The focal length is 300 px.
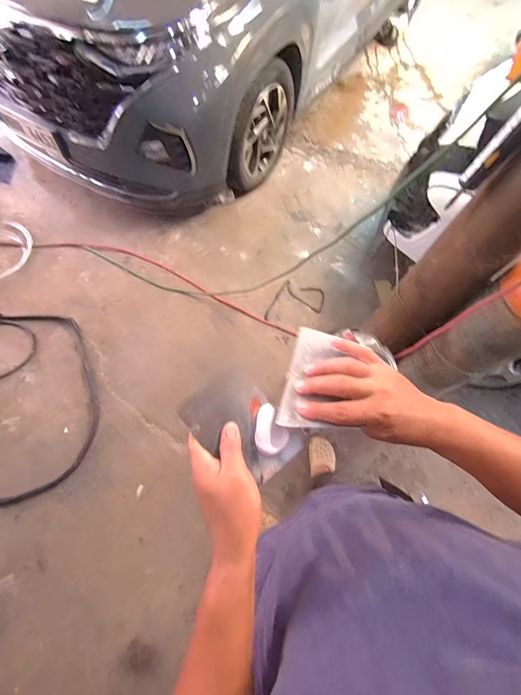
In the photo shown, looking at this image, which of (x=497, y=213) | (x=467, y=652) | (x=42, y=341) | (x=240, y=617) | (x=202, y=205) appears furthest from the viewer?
(x=202, y=205)

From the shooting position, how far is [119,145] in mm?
1630

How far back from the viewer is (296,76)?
191.0 cm

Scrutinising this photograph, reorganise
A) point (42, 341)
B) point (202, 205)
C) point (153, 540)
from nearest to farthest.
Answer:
1. point (153, 540)
2. point (42, 341)
3. point (202, 205)

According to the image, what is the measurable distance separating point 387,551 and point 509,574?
4.19 inches

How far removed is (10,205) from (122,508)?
207.8 cm

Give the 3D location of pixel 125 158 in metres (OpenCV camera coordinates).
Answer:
(-0.749, -1.047, 1.688)

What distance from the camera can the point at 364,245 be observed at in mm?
2014

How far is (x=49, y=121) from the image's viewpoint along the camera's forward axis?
157.0 cm

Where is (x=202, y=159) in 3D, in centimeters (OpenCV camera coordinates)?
(-33.6, -108.4, 175.6)

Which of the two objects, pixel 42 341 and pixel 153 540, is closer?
pixel 153 540

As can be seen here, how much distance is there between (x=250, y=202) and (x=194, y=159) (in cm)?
62.7

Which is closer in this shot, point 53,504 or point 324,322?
point 53,504

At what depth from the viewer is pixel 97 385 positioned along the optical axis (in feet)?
5.047

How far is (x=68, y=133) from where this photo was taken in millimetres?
1612

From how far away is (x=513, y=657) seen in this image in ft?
0.626

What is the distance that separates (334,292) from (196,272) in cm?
85.4

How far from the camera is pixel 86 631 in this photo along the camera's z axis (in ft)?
3.850

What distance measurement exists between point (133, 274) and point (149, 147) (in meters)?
0.673

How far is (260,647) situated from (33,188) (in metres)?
2.722

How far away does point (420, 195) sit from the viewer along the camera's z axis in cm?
147.0

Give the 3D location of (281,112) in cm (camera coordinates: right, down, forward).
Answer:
(13.6, -154.4, 200.0)

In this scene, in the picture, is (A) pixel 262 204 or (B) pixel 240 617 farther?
(A) pixel 262 204
